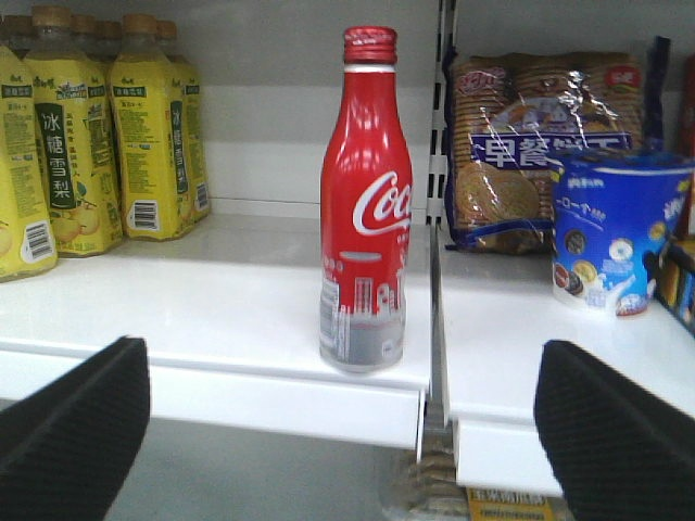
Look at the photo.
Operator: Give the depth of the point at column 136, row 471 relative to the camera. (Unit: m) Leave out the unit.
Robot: 0.663
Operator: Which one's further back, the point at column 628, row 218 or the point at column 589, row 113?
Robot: point at column 589, row 113
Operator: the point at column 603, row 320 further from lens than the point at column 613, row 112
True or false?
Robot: false
